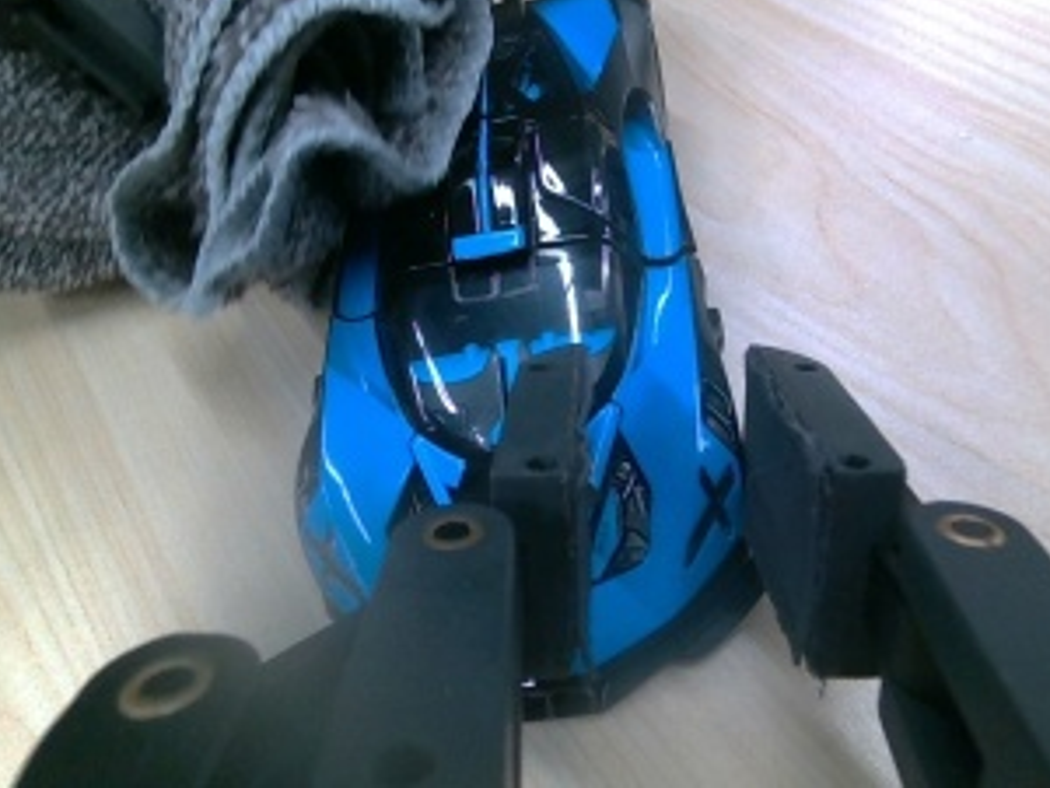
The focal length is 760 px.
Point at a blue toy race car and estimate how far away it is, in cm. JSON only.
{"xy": [533, 264], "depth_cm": 10.4}
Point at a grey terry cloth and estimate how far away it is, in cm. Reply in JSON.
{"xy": [33, 190], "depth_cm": 15.1}
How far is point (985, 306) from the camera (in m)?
0.14
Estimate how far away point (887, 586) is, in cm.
7.1
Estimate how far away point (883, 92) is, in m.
0.17
